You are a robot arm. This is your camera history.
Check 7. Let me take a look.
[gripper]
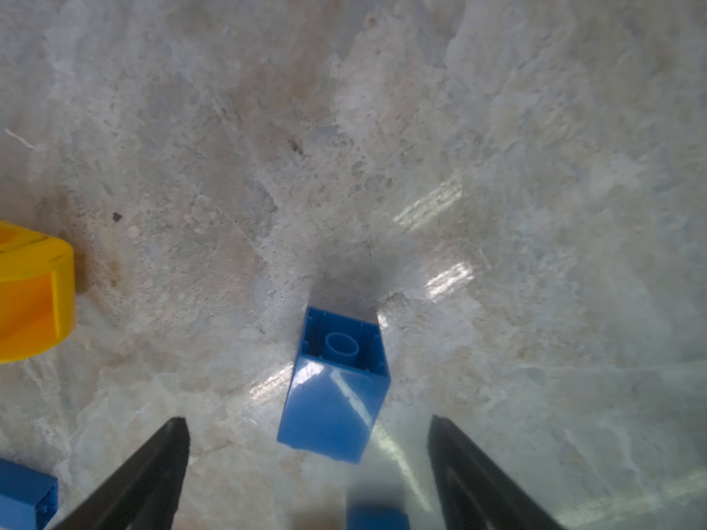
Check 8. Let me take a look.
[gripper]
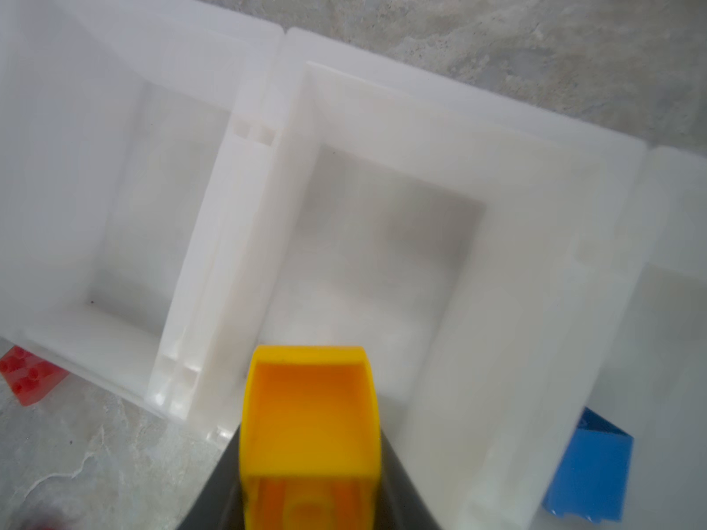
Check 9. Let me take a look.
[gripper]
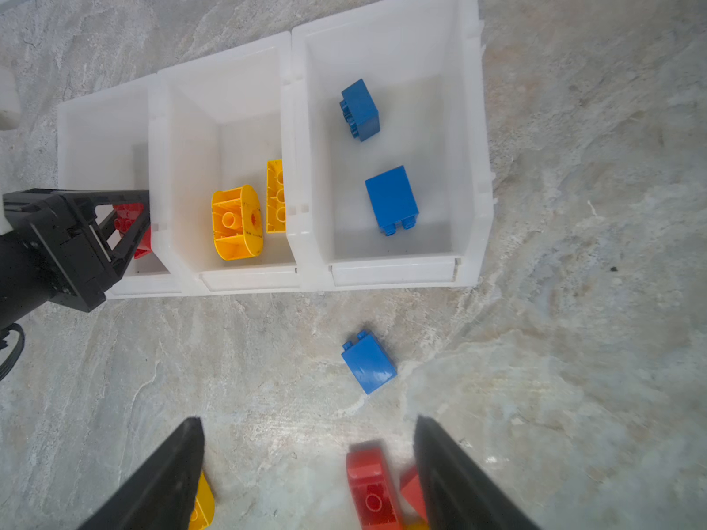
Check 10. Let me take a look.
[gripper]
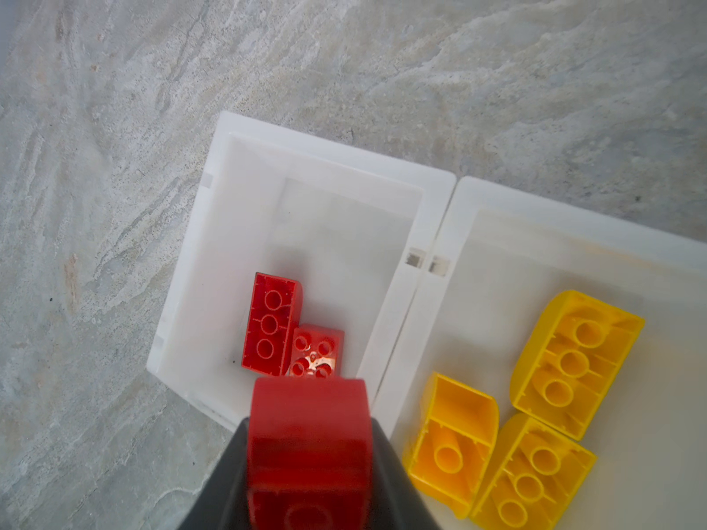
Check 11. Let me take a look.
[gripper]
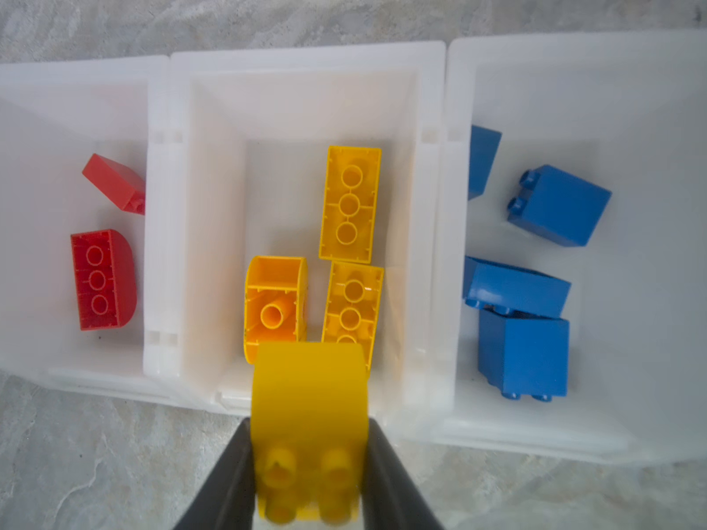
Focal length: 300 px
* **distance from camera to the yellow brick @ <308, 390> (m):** 0.080
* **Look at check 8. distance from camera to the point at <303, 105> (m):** 0.109
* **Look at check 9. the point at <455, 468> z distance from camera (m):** 0.073
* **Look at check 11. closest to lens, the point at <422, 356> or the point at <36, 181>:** point at <422, 356>
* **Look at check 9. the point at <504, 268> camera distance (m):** 0.260
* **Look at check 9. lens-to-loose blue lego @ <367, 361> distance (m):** 0.258
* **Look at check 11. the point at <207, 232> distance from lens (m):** 0.147
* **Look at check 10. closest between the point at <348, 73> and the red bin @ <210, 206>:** red bin @ <210, 206>
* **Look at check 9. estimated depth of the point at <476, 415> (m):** 0.259
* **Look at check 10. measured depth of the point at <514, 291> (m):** 0.194
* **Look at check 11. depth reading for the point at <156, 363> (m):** 0.129
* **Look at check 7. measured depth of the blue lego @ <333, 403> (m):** 0.104
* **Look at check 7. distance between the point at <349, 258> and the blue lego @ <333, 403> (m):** 0.050
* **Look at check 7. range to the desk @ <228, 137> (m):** 0.102
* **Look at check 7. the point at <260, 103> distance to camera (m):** 0.099
